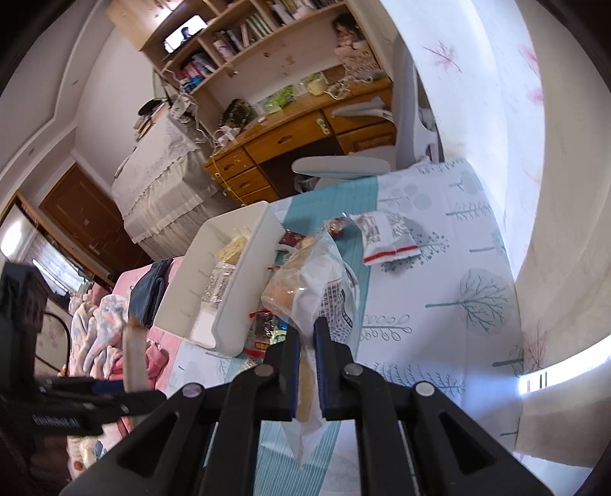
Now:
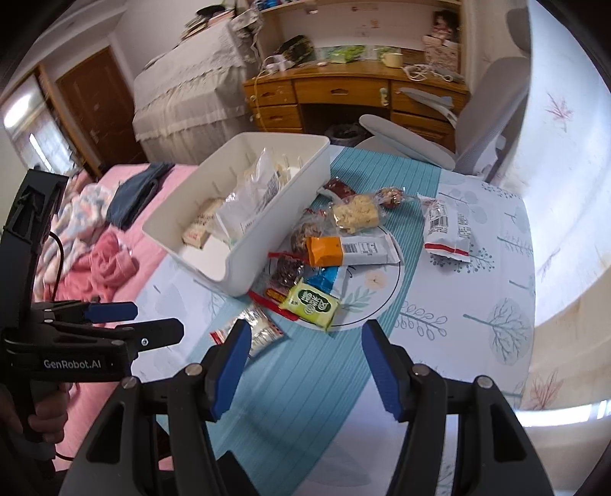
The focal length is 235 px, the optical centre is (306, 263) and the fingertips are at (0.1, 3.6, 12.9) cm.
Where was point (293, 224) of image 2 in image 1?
[262, 284]
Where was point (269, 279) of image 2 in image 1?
[254, 335]
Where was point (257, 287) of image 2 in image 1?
[248, 344]
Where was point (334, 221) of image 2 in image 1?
[290, 269]
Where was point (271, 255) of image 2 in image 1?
[252, 316]
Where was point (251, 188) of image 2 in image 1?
[225, 265]
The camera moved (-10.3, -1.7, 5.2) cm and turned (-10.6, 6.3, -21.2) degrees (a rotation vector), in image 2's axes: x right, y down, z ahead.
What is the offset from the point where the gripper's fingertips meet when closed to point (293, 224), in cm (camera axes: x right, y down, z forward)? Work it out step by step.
Match in image 1: (262, 284)
Lens distortion: small
With the camera's turn undone = (262, 284) rotated by (10.6, -6.3, 21.2) degrees = (238, 218)
Parallax in x = 238 - 293 = -55 px
Pixels from centre = 238 - 306 = -68 px
Depth = (focal length * move right - pixels from centre * move ahead) / parallax = (235 * (-10.3) - (-68) * 5.2) / (-55) = (-2420.5 - (-353.6)) / (-55) = -2066.9 / (-55) = 37.6 cm
Right of the camera = (x - centre x) * depth / focal length = (293 - 306) * 37.6 / 235 = -2.1 cm
Down from the camera = (y - centre y) * depth / focal length = (224 - 263) * 37.6 / 235 = -6.2 cm
From the fingertips = (right, down, depth) - fingertips = (-2.1, -6.2, 37.6) - (0.1, 3.6, 12.9) = (-2.2, -9.8, 24.7) cm
Between the fingers? no
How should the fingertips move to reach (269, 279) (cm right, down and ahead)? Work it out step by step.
Match in image 1: (254, 335)
Lens distortion: too large to triangulate
Depth by eye ~ 32.5 cm
Right of the camera = (x - centre x) * depth / focal length = (269 - 306) * 32.5 / 235 = -5.1 cm
Down from the camera = (y - centre y) * depth / focal length = (279 - 263) * 32.5 / 235 = 2.2 cm
From the fingertips = (right, down, depth) - fingertips = (-5.1, 2.2, 32.5) - (0.1, 3.6, 12.9) = (-5.2, -1.4, 19.6) cm
Between the fingers? no
